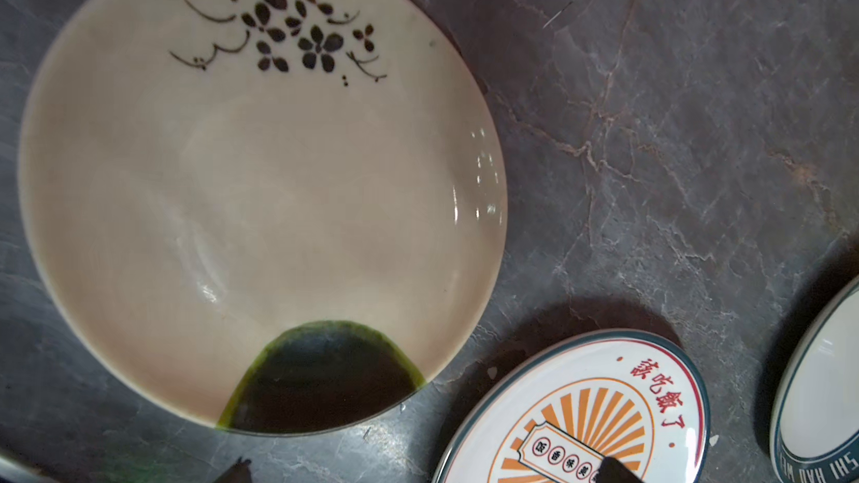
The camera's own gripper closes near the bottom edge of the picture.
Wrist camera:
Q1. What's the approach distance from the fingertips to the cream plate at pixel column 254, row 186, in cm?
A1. 6.6 centimetres more.

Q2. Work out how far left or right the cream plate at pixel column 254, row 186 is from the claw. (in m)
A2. Roughly 0.062 metres to the left for the cream plate at pixel column 254, row 186.

